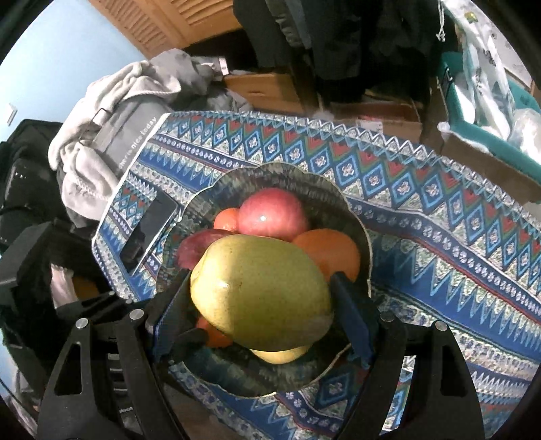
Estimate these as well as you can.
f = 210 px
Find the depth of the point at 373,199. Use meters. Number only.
0.202

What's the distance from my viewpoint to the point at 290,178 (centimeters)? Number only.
21.2

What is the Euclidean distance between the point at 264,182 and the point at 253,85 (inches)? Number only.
25.8

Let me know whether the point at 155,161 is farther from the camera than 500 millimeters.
No

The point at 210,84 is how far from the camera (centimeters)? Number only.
68.4

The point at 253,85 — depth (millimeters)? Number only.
686

